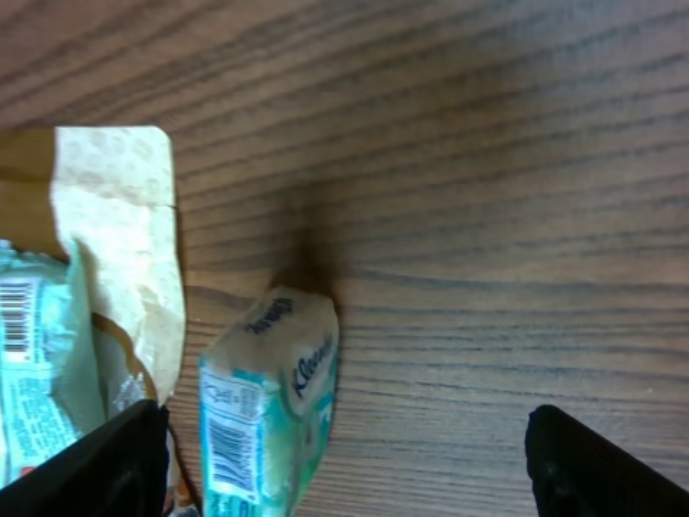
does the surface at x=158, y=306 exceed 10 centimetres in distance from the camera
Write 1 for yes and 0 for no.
1
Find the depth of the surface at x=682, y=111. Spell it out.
twelve centimetres
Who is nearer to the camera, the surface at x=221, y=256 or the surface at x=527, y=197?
the surface at x=527, y=197
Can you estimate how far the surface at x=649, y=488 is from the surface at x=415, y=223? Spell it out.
ten centimetres
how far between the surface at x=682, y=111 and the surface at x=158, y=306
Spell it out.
eighteen centimetres
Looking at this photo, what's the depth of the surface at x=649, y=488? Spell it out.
six centimetres
